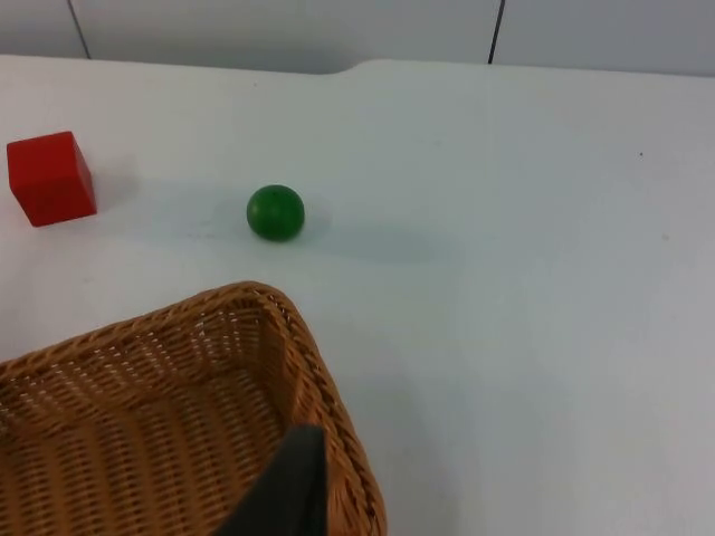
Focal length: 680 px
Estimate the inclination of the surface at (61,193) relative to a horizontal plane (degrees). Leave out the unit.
87
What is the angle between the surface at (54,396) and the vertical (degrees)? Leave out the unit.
17
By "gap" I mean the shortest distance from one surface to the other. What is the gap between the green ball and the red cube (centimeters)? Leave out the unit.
12
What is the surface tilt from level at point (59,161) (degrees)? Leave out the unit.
1
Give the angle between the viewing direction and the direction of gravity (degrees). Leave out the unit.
37
